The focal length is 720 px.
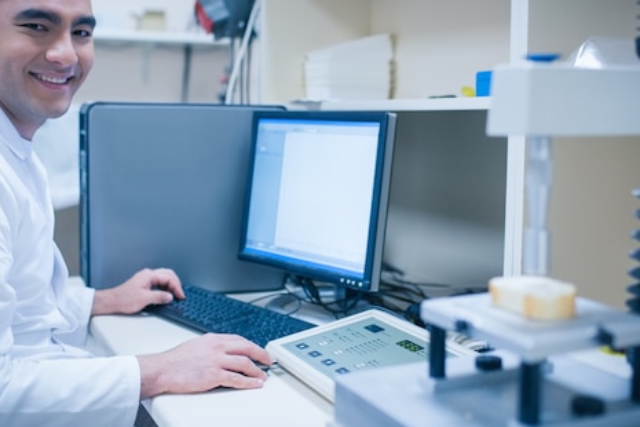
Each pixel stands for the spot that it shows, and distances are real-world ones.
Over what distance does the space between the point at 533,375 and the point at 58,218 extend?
6.90ft

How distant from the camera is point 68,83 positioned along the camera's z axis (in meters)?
1.29

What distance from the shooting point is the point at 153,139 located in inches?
58.9

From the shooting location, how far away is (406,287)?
5.33 feet

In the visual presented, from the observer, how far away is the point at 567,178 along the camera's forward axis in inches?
42.7

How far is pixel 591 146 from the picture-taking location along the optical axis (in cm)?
110

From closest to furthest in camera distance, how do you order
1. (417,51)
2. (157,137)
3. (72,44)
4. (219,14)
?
1. (72,44)
2. (157,137)
3. (417,51)
4. (219,14)

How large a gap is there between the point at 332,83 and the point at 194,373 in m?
0.89

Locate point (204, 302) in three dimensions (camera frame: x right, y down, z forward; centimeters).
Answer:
(-22, 17, 139)

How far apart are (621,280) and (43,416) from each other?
89cm

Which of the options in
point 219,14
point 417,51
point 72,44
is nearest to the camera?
point 72,44

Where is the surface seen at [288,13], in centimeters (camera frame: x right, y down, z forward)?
(-8, -50, 178)

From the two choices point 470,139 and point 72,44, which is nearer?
point 72,44

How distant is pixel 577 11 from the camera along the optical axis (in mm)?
1065

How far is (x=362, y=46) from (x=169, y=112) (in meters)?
0.52

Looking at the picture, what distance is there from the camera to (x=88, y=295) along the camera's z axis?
1.40 meters

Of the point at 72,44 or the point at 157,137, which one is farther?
the point at 157,137

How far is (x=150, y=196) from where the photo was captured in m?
1.51

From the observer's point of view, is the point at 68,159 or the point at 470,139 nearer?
the point at 470,139

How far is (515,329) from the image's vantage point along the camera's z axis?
55cm

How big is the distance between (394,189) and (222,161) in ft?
1.62

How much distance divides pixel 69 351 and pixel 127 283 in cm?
23

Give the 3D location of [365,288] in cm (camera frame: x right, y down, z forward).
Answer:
(8, 13, 124)
